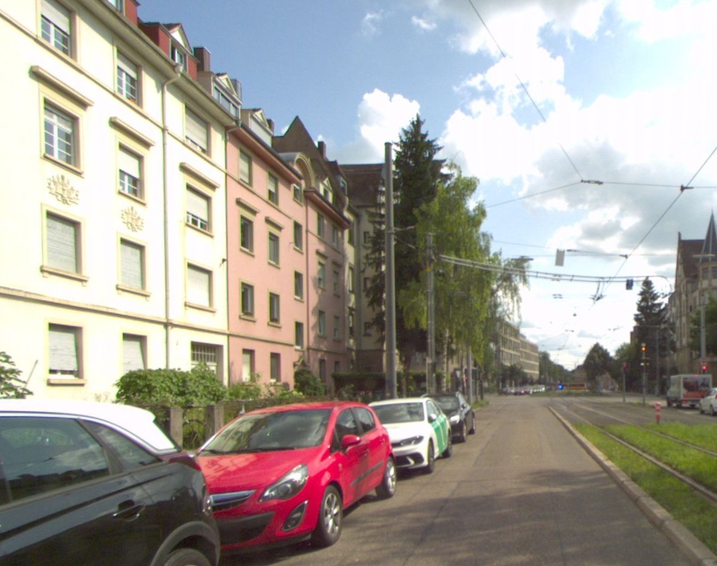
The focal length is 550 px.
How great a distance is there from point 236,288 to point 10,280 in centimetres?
1144

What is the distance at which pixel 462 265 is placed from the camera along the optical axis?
96.9ft

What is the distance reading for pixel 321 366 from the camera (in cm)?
3804

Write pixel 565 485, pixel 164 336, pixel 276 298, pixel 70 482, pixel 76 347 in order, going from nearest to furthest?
pixel 70 482, pixel 565 485, pixel 76 347, pixel 164 336, pixel 276 298

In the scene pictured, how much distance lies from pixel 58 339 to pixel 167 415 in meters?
7.86

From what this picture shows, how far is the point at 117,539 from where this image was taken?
123 inches

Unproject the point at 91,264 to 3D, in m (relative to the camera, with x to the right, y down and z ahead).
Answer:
(-7.79, -0.30, 20.95)

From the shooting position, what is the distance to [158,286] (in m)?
23.8

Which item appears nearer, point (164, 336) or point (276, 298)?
point (164, 336)

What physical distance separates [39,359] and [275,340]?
46.6 ft

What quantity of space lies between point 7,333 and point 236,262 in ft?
40.3

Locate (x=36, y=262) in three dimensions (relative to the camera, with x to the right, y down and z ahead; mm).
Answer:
(-8384, -289, 19095)

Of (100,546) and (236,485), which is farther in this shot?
(236,485)

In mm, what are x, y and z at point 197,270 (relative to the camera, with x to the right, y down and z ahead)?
(-6183, -262, 26733)

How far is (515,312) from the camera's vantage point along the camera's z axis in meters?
38.0

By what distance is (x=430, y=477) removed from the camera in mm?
9860

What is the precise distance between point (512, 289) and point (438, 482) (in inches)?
1190

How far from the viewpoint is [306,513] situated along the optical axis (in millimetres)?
5364

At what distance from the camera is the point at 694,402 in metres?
30.6

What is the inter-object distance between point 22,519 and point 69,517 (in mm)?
271

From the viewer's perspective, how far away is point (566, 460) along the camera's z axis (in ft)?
37.2

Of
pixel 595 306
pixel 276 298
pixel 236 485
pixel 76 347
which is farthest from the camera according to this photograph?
pixel 276 298

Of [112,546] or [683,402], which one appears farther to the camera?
[683,402]
